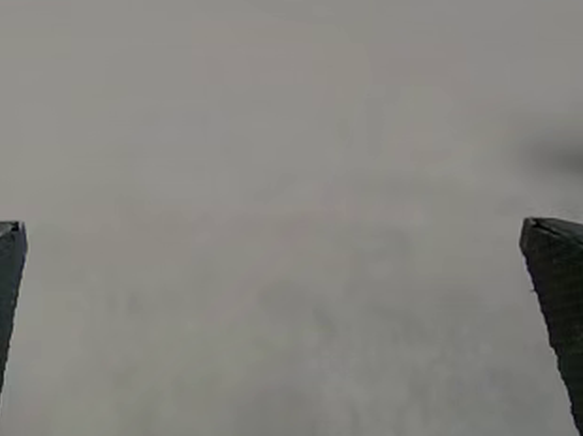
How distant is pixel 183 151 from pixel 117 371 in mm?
96

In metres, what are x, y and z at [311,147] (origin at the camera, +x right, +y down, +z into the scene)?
(0.006, -0.026, 0.271)

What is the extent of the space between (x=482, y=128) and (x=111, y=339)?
183 mm

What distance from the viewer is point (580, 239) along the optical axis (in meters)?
0.10

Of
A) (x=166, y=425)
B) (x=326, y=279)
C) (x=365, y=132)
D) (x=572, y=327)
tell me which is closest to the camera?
(x=572, y=327)

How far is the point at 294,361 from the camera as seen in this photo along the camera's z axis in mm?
196

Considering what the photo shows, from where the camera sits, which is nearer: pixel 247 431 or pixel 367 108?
pixel 247 431

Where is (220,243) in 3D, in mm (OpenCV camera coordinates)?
(-22, 8, 223)

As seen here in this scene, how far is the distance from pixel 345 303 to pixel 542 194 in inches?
4.07

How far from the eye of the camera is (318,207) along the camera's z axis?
0.25m

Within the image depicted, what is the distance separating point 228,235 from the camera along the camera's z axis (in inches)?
8.90

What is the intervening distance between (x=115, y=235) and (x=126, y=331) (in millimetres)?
37

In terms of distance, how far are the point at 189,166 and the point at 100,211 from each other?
1.51 inches

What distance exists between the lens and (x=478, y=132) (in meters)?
0.30

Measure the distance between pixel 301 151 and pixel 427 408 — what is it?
108mm

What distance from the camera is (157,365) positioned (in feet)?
0.60

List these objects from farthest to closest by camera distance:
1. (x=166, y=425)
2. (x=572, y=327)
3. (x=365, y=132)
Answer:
(x=365, y=132), (x=166, y=425), (x=572, y=327)

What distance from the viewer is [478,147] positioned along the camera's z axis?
29.4 cm

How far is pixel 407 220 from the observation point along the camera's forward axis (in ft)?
0.82

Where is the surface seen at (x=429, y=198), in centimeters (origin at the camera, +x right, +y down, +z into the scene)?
(4.7, -0.7, 26.3)

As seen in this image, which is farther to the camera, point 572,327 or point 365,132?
point 365,132

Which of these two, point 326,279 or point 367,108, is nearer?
point 326,279

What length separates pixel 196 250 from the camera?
21.8cm
